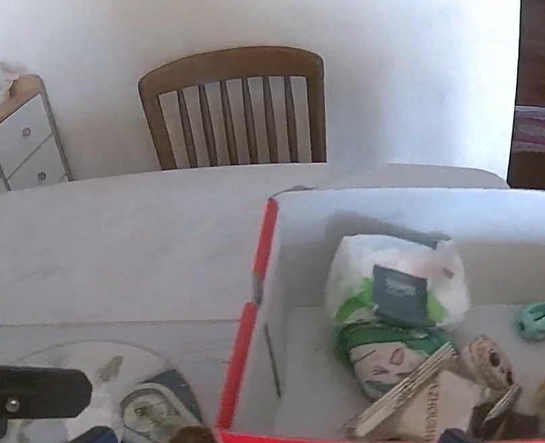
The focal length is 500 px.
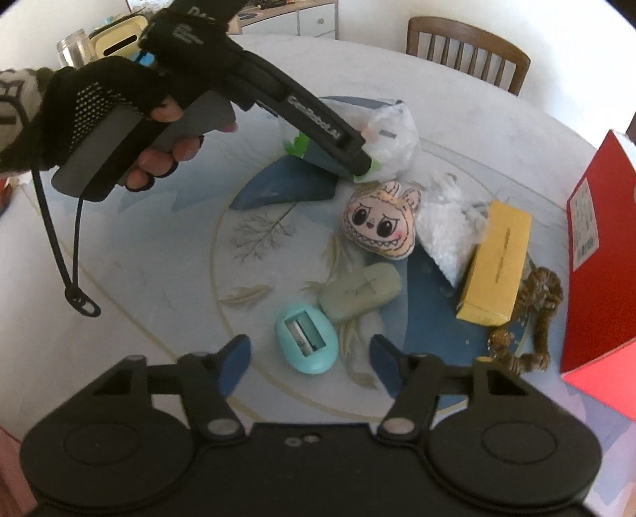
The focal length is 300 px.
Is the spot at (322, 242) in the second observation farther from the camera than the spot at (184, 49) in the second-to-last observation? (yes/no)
No.
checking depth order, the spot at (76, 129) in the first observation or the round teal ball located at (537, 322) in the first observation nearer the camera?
The round teal ball located at (537, 322) in the first observation.
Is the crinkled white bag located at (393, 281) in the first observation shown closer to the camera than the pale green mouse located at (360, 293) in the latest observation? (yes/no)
No.
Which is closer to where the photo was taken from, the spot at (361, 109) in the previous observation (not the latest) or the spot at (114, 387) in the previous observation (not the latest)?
The spot at (114, 387) in the previous observation (not the latest).
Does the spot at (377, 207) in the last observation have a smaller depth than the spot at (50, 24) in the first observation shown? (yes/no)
Yes.
